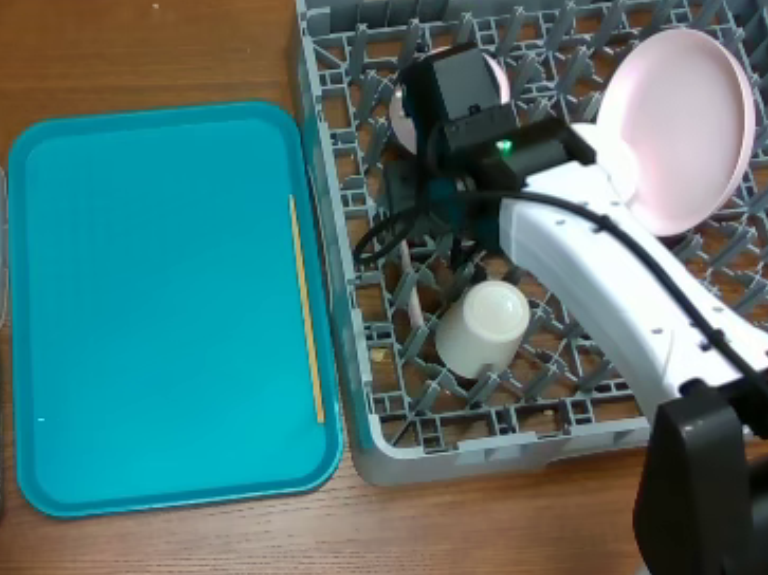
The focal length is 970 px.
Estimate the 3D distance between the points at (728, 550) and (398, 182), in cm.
39.8
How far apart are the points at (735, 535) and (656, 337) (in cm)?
10.0
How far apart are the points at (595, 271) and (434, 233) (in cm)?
26.4
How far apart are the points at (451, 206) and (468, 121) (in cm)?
6.9
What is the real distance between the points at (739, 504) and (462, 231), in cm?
36.9
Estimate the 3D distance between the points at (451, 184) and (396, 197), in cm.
16.8
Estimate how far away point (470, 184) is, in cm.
60.9
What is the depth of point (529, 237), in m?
0.577
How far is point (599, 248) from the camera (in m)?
0.535
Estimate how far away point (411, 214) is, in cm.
78.5
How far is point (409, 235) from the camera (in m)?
0.786
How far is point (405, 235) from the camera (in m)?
0.786
